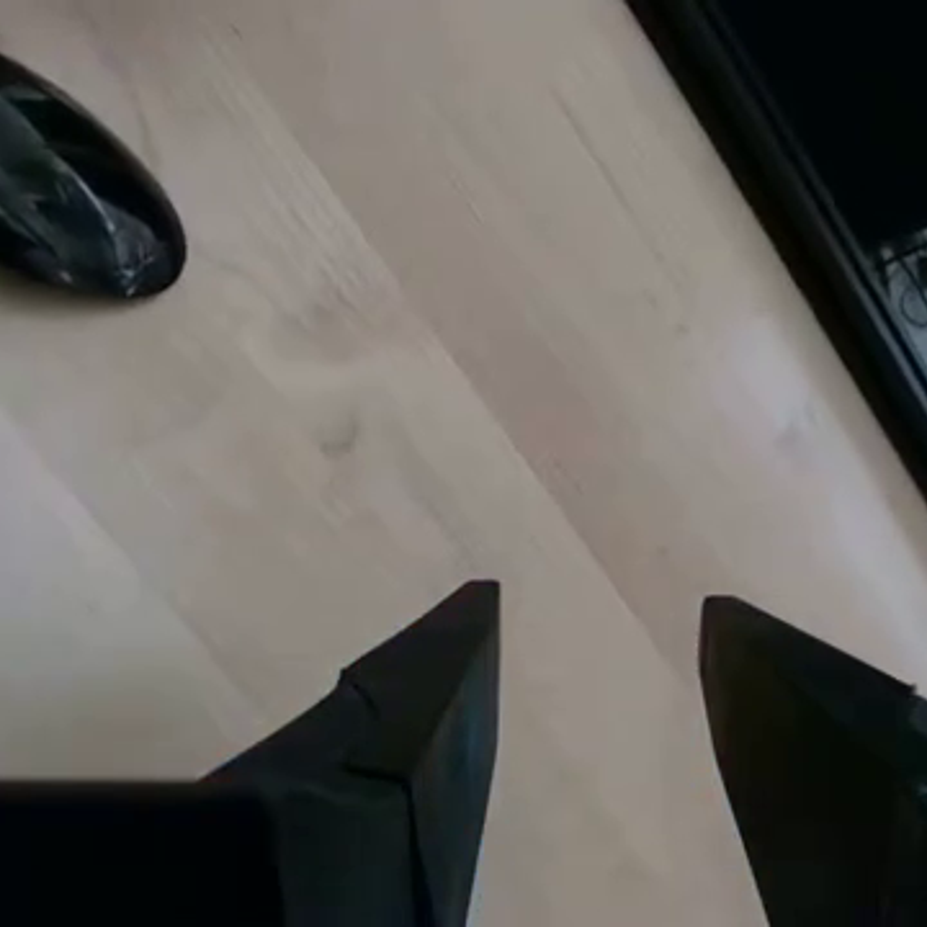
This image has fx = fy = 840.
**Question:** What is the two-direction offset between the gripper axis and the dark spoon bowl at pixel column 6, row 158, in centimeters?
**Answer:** 10.9 cm left, then 5.6 cm up

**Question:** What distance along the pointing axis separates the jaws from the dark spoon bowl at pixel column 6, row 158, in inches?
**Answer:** 2.7 in

